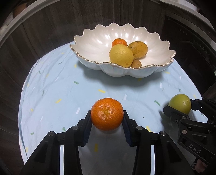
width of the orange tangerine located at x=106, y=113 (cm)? 4.1 cm
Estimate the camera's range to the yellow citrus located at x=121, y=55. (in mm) 156 mm
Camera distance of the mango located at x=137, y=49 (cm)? 18.3 cm
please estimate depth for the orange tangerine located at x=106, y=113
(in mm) 94 mm
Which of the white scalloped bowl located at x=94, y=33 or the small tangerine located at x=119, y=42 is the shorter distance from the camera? the small tangerine
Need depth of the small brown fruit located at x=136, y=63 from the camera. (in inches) 6.7 in
